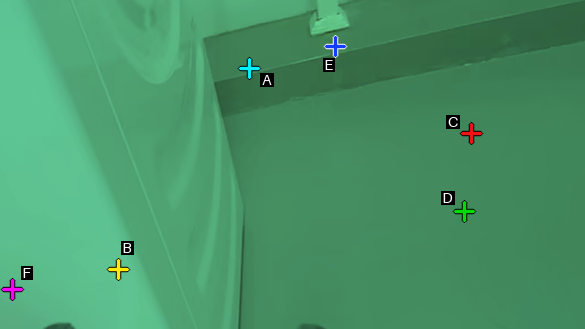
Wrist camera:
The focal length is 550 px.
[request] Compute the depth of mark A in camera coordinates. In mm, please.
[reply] roughly 1108 mm
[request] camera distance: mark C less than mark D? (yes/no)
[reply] no
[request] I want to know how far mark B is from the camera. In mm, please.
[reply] roughly 342 mm
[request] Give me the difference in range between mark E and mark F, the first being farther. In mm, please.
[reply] roughly 776 mm
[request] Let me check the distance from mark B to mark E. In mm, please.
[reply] roughly 852 mm
